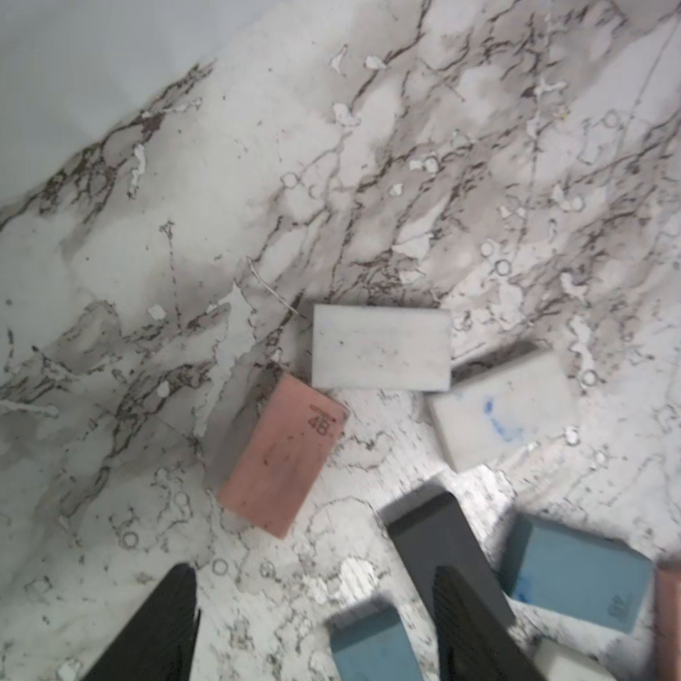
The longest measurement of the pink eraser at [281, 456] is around 42mm.
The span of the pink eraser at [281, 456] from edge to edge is 23mm.
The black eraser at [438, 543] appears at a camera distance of 136mm.
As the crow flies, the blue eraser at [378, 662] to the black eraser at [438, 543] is 40mm.
